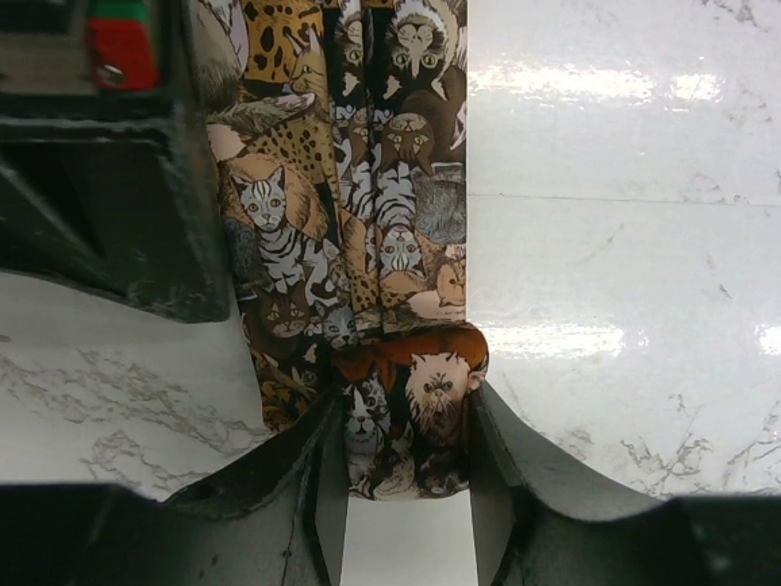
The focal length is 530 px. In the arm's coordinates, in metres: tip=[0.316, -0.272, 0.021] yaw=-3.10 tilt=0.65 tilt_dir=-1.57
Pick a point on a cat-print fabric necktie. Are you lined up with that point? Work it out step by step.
Cat-print fabric necktie: at (334, 97)
Going straight down, the gripper lands at: (409, 392)
Error right in the picture ~ -0.018 m
Error up in the picture ~ 0.078 m
Picture right, in the arm's axes = (cos(yaw), sin(yaw)) = (cos(-3.10), sin(-3.10)) = (-0.999, -0.042)
Picture up, in the arm's axes = (-sin(yaw), cos(yaw)) = (0.042, -0.999)
Move = error right * picture right + error up * picture up = -0.018 * (-0.999, -0.042) + 0.078 * (0.042, -0.999) = (0.021, -0.077) m
Target = tip + move = (0.316, -0.272) + (0.021, -0.077) = (0.337, -0.349) m
Distance to move = sqrt(0.021**2 + (-0.077)**2) = 0.080 m
Lined up (within 0.02 m)? 0.080 >= 0.02, so no
